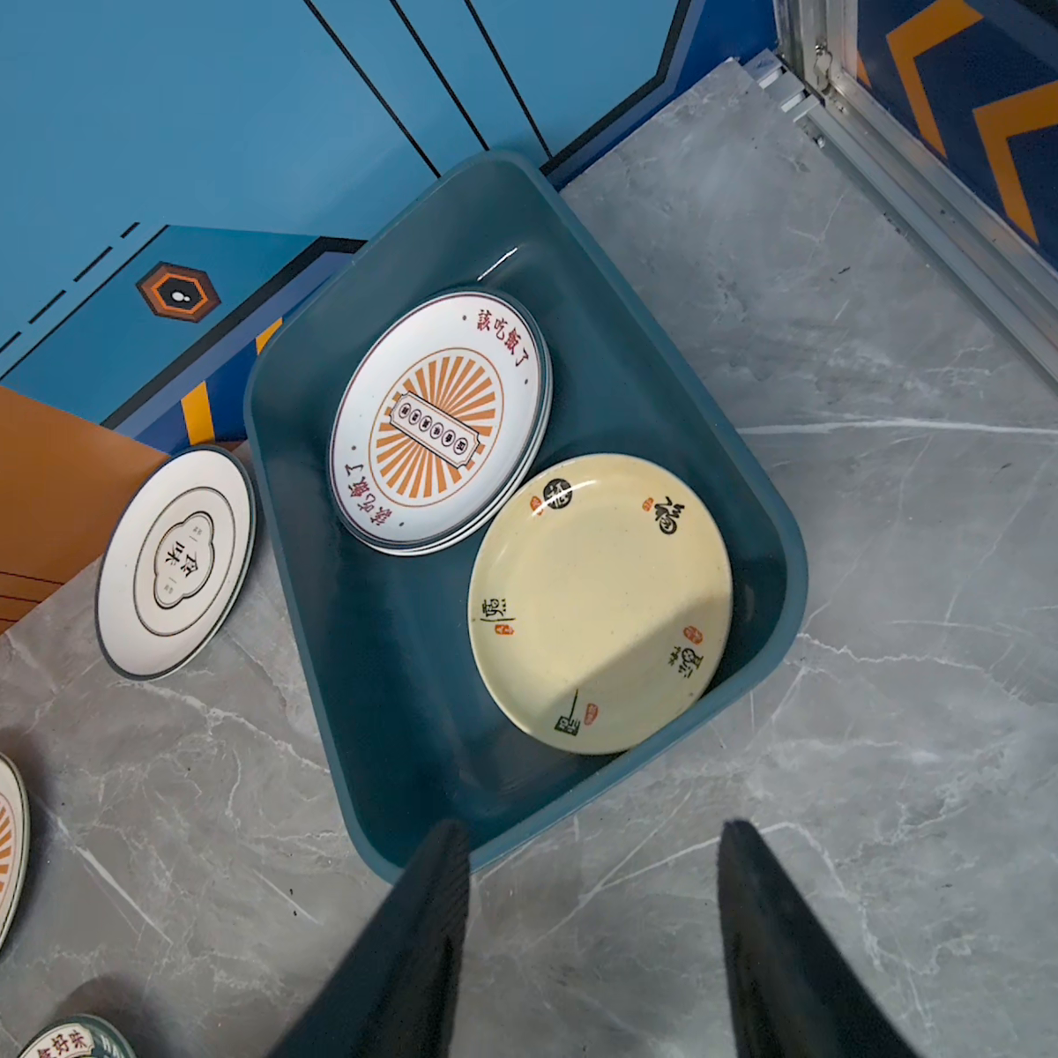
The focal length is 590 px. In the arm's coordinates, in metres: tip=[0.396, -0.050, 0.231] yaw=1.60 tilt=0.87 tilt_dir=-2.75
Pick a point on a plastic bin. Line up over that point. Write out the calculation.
Plastic bin: at (405, 732)
Going straight down, the gripper lands at: (771, 781)
Gap right in the picture ≈ -0.200 m
Gap up in the picture ≈ 0.020 m
Picture right, in the arm's axes = (cos(yaw), sin(yaw)) = (cos(1.60), sin(1.60)) = (-0.029, 1.000)
Picture up, in the arm's axes = (-sin(yaw), cos(yaw)) = (-1.000, -0.029)
Move = gap right × picture right + gap up × picture up = -0.200 × (-0.029, 1.000) + 0.020 × (-1.000, -0.029) = (-0.014, -0.201) m
Target = tip + move = (0.396, -0.050) + (-0.014, -0.201) = (0.382, -0.251) m
Length of the move = √((-0.014)² + (-0.201)²) = 0.201 m
Lined up to begin with (within 0.02 m)? 0.201 ≥ 0.02, so no
